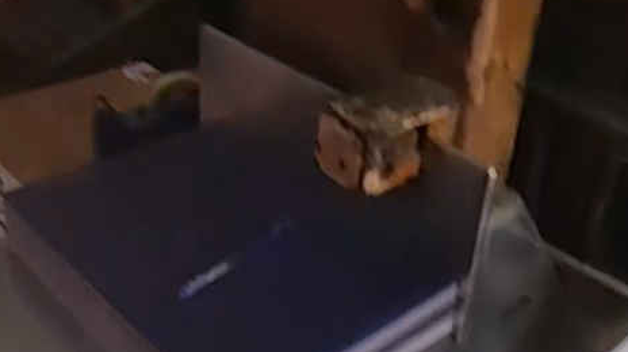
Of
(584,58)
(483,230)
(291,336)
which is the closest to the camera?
(483,230)

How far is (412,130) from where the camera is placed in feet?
2.161

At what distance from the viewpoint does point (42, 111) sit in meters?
1.017

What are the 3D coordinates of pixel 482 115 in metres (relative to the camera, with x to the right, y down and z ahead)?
(0.136, -0.049, 0.691)

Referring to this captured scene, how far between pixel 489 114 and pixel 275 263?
25.7cm

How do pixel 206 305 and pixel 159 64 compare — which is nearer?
pixel 206 305

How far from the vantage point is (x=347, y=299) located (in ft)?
3.074

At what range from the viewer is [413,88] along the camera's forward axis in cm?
67.3

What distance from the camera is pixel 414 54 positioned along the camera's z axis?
0.677 m

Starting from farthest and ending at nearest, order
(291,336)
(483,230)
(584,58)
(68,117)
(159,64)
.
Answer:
(159,64), (68,117), (291,336), (584,58), (483,230)

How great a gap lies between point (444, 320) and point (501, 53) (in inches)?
8.60

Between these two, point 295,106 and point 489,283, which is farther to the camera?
point 295,106

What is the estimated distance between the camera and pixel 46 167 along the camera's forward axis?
3.304ft

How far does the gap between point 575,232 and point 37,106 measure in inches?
25.02

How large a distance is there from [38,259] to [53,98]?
15.12 inches

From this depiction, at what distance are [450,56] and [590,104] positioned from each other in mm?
159

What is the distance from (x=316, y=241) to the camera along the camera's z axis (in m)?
0.886

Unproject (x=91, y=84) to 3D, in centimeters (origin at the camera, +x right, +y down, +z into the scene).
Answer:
(-29.0, -11.9, 107.9)

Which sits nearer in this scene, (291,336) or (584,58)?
(584,58)

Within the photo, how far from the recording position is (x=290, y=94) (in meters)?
0.865

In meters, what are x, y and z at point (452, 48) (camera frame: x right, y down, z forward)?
(0.108, -0.100, 0.661)

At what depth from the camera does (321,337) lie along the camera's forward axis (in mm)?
905

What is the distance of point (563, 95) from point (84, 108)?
1.965 feet
